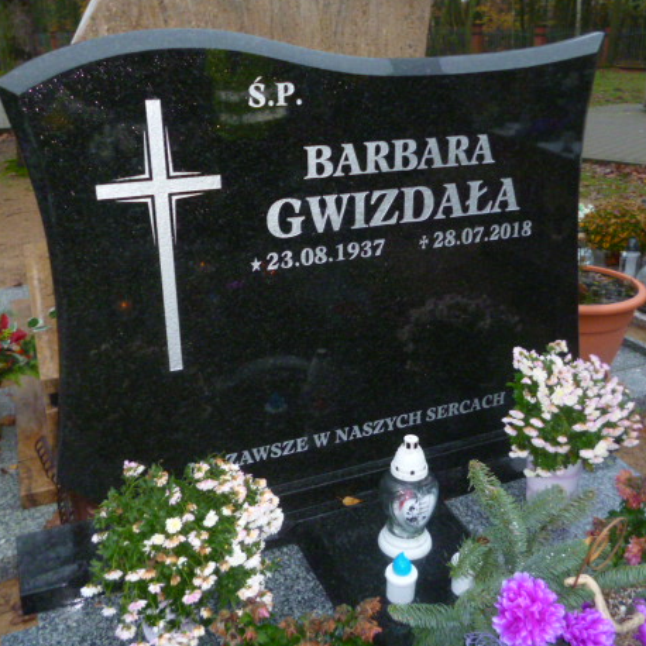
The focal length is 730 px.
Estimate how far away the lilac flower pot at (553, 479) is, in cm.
143.6
